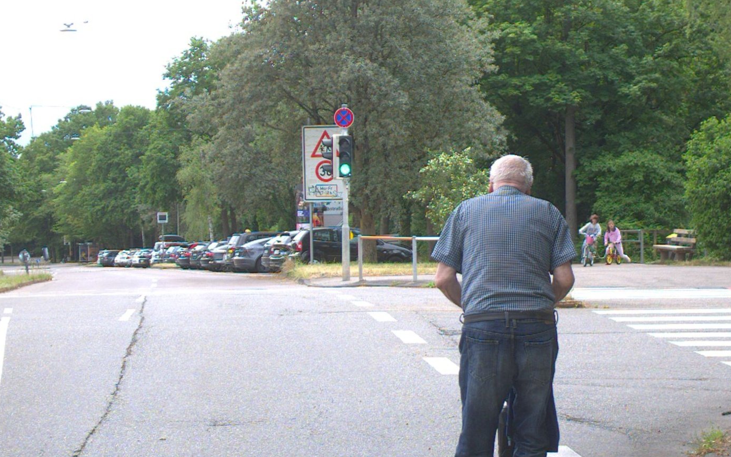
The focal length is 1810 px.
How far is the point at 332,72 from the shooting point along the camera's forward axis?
4651 cm

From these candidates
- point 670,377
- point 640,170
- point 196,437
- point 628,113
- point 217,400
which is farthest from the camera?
point 628,113

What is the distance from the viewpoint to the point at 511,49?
5564 cm

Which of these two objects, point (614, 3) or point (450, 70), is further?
point (614, 3)

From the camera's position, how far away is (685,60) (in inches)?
2171

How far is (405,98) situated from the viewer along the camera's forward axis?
45.2 m

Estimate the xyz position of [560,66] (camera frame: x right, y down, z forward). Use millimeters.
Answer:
(6438, -5286, 59864)

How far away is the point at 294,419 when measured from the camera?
44.3 ft

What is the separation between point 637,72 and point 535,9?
3.68 metres

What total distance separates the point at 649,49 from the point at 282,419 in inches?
1741

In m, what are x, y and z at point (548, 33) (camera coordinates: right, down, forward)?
(5.54, -5.85, 54.78)

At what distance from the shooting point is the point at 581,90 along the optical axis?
5479 cm

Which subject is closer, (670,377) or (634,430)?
(634,430)

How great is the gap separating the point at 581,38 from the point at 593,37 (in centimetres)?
181

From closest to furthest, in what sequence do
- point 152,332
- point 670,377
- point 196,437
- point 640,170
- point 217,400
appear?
point 196,437
point 217,400
point 670,377
point 152,332
point 640,170

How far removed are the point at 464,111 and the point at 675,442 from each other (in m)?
34.8

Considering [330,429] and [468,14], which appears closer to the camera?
[330,429]

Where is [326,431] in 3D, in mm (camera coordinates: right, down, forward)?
(-279, 1434, 12895)

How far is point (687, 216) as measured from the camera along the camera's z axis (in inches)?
2126

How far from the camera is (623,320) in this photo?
22.7m

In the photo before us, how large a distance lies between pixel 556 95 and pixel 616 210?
3.92 meters

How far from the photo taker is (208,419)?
43.8 feet

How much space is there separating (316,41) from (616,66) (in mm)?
12258
